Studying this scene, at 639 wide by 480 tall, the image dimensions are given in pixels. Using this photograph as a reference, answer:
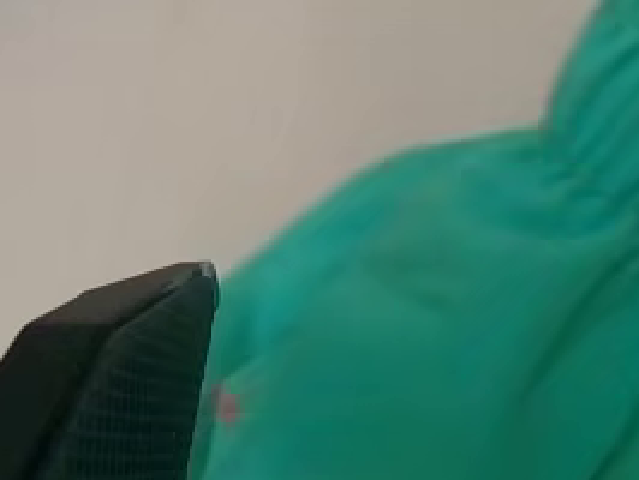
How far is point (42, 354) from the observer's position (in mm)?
79

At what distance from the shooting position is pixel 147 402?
0.086 metres

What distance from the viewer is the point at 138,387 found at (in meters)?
0.083

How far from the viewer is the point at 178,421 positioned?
9.5 cm

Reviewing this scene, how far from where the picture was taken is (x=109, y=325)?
0.081m
